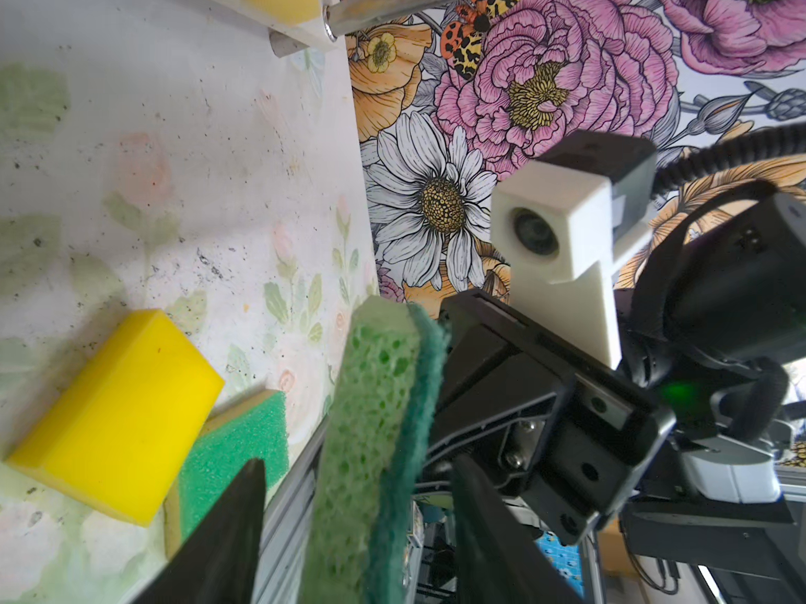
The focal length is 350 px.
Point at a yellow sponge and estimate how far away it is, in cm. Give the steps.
Position in the image: (109, 443)
Edge pixels: (76, 379), (180, 467)
Apparent size = sqrt((180 - 76)^2 + (467 - 379)^2) = 136 px
Actual size ≈ 7.2 cm
Depth = focal length * actual size / apparent size = 350 * 7.2 / 136 = 18.5 cm
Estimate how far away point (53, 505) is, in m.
0.169
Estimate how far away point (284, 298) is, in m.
0.368
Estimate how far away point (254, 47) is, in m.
0.348
